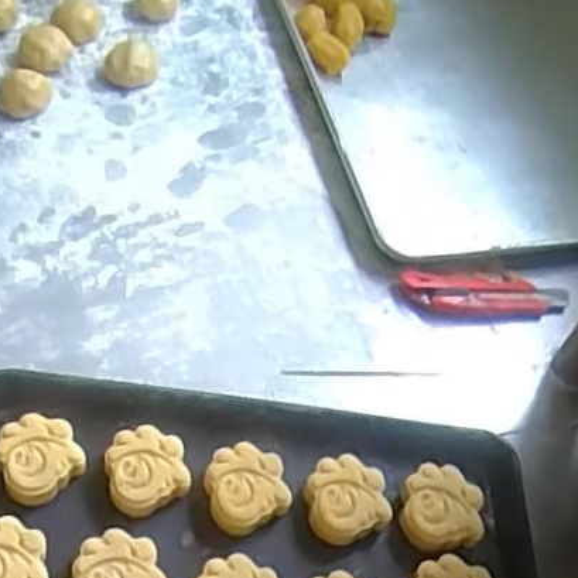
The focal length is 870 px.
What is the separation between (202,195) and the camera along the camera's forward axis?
84.7 cm

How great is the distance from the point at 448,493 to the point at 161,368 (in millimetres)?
249

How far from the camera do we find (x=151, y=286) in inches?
30.44

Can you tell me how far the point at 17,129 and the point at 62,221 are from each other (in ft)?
0.428

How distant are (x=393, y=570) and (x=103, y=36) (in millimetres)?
657

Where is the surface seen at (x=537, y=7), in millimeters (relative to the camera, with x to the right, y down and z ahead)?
(299, -340, 1083)

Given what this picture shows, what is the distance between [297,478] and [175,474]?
9.1cm

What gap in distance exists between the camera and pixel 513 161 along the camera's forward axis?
937 millimetres

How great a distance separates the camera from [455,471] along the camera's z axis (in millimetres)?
643

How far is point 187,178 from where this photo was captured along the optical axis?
857mm

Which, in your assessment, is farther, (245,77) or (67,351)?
(245,77)

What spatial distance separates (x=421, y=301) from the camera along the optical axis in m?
0.790

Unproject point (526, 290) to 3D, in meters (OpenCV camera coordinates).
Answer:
(0.216, 0.001, 0.817)

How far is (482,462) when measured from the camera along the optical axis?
655 mm

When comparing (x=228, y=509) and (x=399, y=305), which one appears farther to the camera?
(x=399, y=305)

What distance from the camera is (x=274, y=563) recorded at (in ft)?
1.983

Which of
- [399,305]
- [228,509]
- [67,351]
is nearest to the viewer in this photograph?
[228,509]

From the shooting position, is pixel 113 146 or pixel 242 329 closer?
pixel 242 329

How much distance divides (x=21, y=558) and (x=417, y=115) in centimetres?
62.6

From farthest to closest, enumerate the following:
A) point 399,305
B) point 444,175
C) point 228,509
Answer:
1. point 444,175
2. point 399,305
3. point 228,509

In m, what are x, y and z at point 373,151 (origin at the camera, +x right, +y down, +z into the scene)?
(0.084, -0.137, 0.885)

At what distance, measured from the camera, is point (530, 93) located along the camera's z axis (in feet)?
3.284

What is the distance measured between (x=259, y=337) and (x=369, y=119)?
11.84 inches
